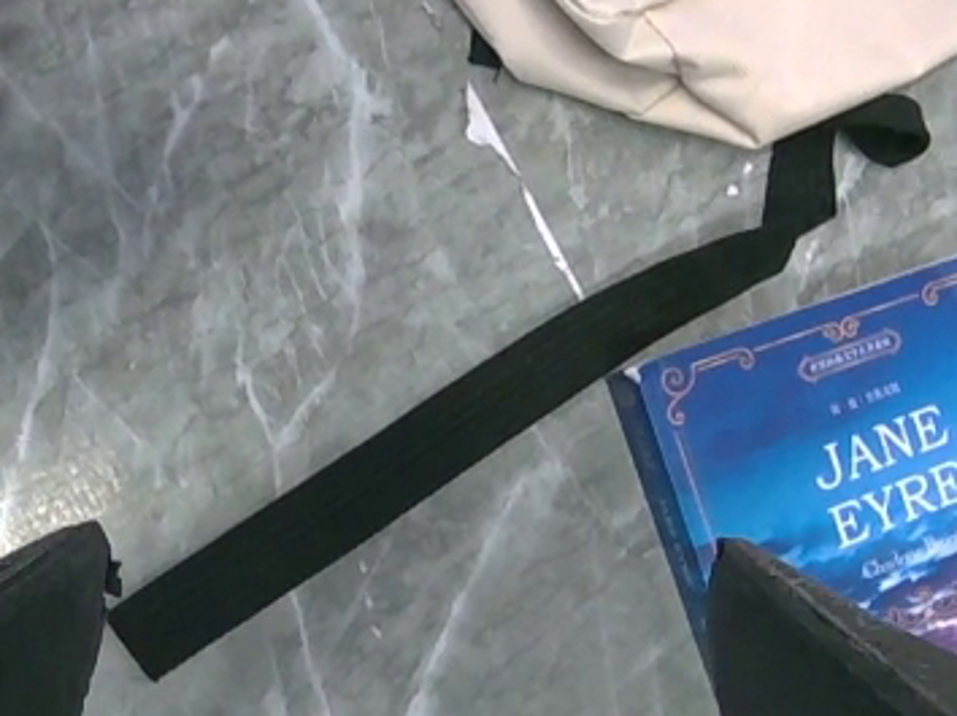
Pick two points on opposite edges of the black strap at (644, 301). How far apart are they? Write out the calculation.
Actual size: about 32.0 cm
Endpoints: (136, 656), (918, 110)
Size in pixels = sqrt((918 - 136)^2 + (656 - 110)^2) = 954 px
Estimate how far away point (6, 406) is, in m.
0.298
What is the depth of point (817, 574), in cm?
32.8
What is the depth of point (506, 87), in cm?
34.5
